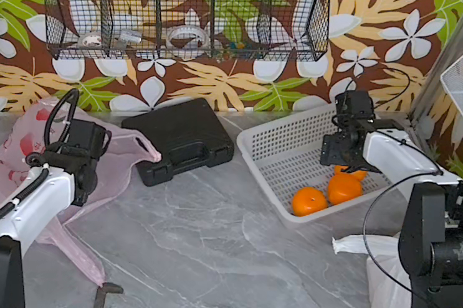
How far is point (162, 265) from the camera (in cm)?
96.1
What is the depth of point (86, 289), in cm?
91.9
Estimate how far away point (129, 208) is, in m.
1.04
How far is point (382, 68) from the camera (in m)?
1.15
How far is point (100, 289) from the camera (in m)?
0.91
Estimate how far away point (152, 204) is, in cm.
106.0
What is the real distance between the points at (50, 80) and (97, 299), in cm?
58.0
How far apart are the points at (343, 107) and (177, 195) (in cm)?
41.7
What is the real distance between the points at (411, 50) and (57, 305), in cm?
100.8
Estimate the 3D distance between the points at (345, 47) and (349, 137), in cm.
40.2
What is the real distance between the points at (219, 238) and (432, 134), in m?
0.67
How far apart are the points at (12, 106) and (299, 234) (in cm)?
82.4
